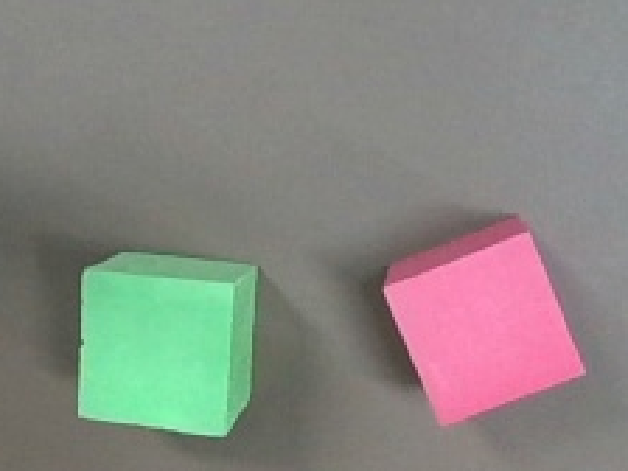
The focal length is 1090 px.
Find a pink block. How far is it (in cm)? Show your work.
Location: (475, 304)
Edge pixels: (409, 350), (553, 294)
Span in pixels = √((553 - 409)² + (350 - 294)²) = 155 px
Actual span ≈ 5.8 cm
Depth = focal length · actual span / span in pixels = 1090 · 5.8 / 155 = 40.8 cm
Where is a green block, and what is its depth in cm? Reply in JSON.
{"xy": [164, 321], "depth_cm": 41.4}
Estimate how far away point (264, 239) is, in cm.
47.1
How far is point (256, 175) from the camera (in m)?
0.47
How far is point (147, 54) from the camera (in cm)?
46.6
